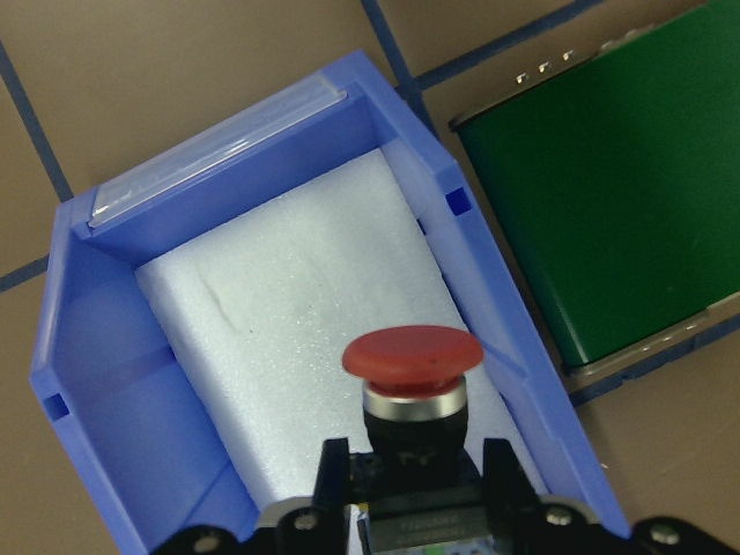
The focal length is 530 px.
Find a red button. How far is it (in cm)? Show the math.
Location: (414, 361)
Opposite edges: (342, 360), (480, 360)
Apparent size = 480 - 342 = 138 px
Real size ≈ 4.1 cm
Depth = focal length · real size / apparent size = 530 · 4.1 / 138 = 15.7 cm
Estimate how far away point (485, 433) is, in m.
0.34
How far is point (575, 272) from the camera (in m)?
0.30
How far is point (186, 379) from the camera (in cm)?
34.7
